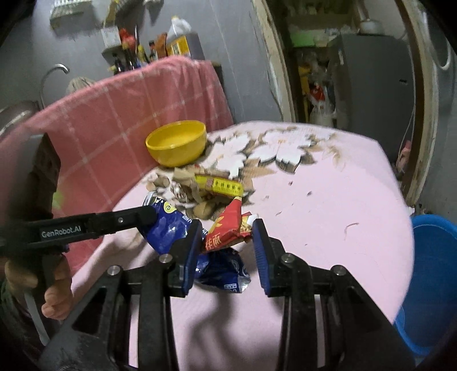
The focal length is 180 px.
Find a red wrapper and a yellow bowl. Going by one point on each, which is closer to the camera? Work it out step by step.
Red wrapper: pixel (228, 225), depth ≈ 11.3 cm
Yellow bowl: pixel (177, 145), depth ≈ 31.4 cm
Comparison: 11.3 < 31.4
Closer: red wrapper
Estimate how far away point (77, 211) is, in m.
0.238
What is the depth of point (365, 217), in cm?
12.8
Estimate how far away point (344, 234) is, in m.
0.126
